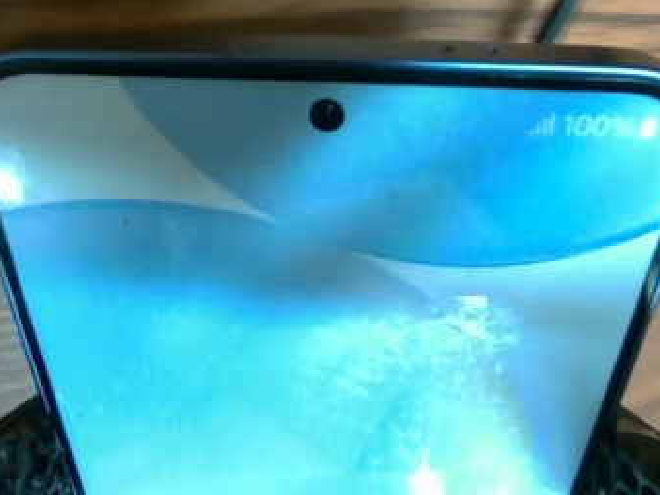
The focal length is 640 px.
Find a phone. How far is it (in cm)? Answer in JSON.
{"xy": [333, 232], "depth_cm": 6.9}
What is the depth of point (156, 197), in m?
0.068
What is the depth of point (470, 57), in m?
0.061
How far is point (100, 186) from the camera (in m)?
0.067
